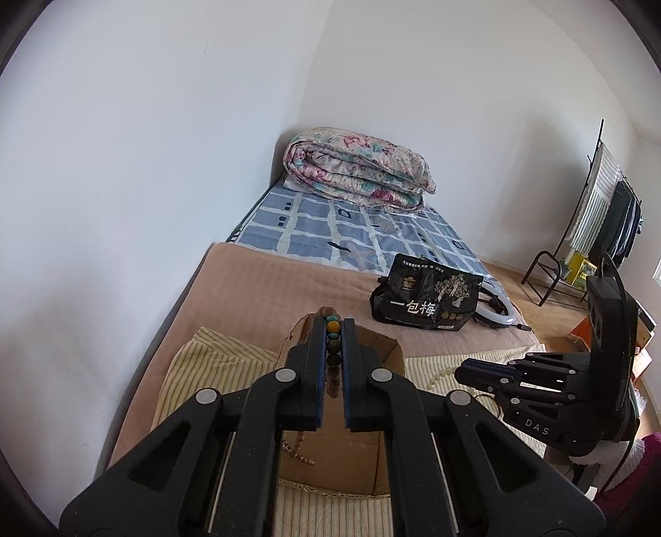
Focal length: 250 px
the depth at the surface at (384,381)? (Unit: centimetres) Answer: 7.5 centimetres
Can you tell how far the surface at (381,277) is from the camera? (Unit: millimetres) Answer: 638 millimetres
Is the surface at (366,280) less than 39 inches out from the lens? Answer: yes
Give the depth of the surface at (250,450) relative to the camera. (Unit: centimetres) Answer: 4.7 centimetres
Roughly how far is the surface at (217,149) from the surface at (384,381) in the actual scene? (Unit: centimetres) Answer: 51.7 centimetres
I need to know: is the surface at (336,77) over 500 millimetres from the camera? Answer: yes
